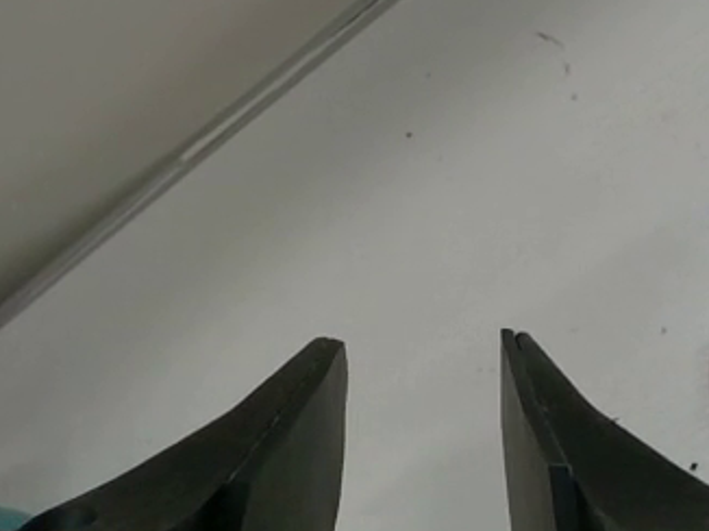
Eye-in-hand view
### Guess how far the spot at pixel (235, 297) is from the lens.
About 60.6 centimetres from the camera.

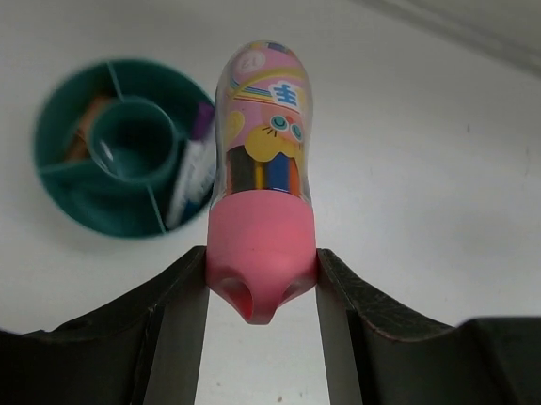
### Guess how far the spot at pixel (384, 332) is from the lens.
About 6.2 centimetres from the camera.

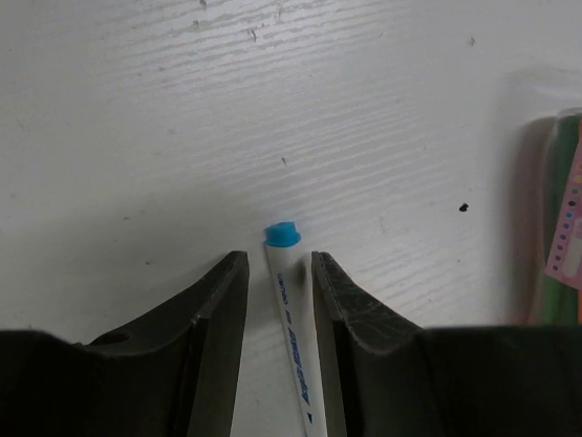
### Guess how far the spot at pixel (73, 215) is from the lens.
About 13.7 centimetres from the camera.

